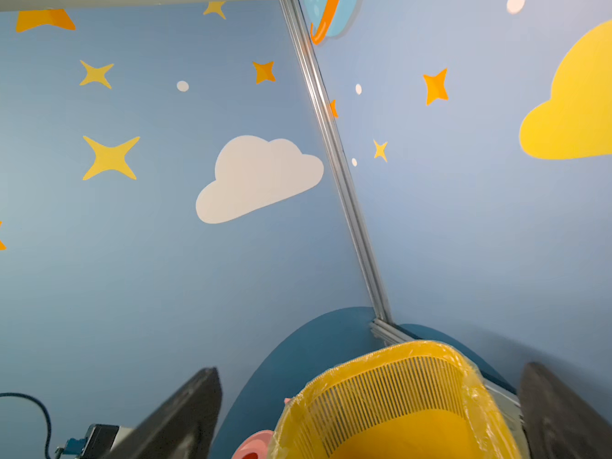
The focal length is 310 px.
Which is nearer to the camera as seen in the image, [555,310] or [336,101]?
[555,310]

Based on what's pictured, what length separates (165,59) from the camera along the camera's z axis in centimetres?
66.0

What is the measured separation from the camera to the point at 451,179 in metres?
0.49

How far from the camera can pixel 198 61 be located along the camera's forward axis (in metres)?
0.68

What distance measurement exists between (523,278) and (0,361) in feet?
2.77

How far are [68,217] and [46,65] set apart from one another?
0.25 metres

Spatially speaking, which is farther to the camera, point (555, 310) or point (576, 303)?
point (555, 310)

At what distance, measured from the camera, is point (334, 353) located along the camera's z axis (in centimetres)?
83.8

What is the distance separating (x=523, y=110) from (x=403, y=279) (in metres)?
0.46

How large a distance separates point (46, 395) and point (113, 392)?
91 mm

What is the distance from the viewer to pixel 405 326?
2.610ft

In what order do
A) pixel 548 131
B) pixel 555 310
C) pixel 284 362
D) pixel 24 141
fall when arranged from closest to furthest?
pixel 548 131 → pixel 555 310 → pixel 24 141 → pixel 284 362

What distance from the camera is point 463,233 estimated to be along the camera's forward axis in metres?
0.51

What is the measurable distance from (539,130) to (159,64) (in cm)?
68.8

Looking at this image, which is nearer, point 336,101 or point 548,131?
point 548,131

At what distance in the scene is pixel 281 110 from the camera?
749mm

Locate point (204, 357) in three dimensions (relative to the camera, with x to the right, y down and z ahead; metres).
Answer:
(-0.201, 0.247, 0.717)

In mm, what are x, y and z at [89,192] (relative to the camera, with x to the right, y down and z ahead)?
(-378, -66, 632)

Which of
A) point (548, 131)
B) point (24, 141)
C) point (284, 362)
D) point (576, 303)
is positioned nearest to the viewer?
point (548, 131)

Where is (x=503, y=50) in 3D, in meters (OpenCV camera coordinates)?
(0.248, -0.212, 0.338)

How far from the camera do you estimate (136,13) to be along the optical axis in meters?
0.64

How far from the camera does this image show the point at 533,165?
36.0 centimetres

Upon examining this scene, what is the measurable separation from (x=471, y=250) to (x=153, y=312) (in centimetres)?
61.7
